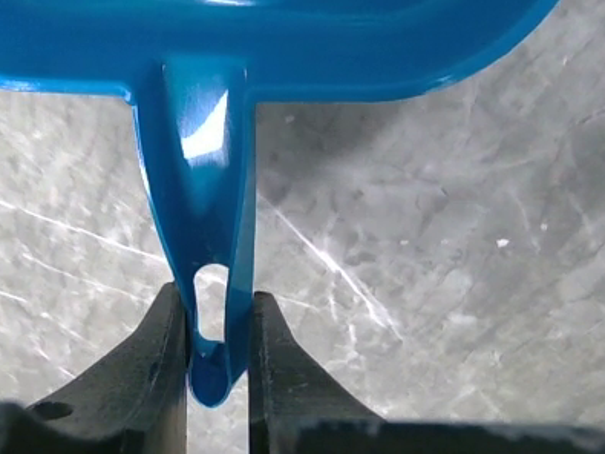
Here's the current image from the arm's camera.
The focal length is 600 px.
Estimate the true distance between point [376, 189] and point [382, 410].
Close to 11.0cm.

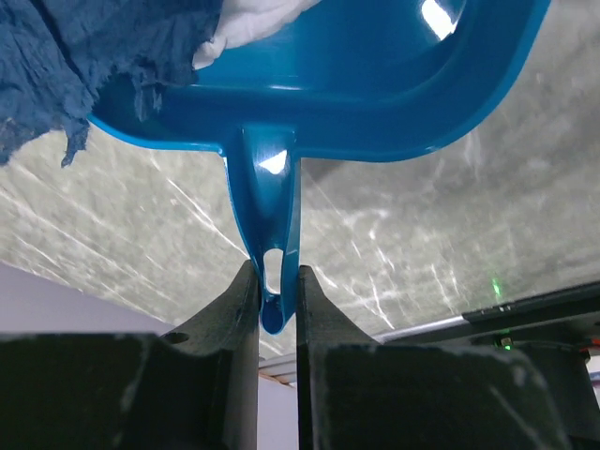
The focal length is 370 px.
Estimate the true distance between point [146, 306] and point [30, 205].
Close to 13.8cm.

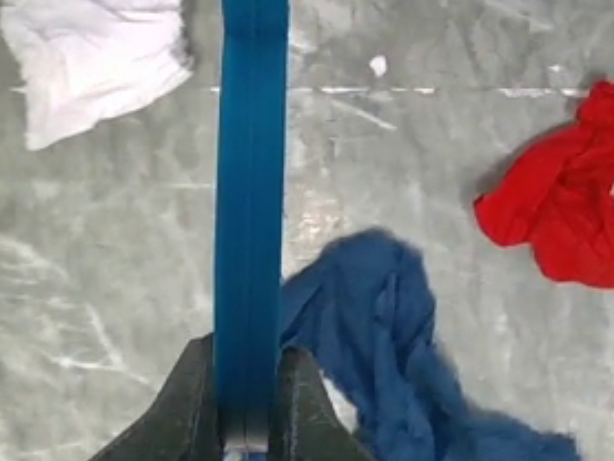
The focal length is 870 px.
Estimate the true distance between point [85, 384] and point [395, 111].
Close to 16.6cm.

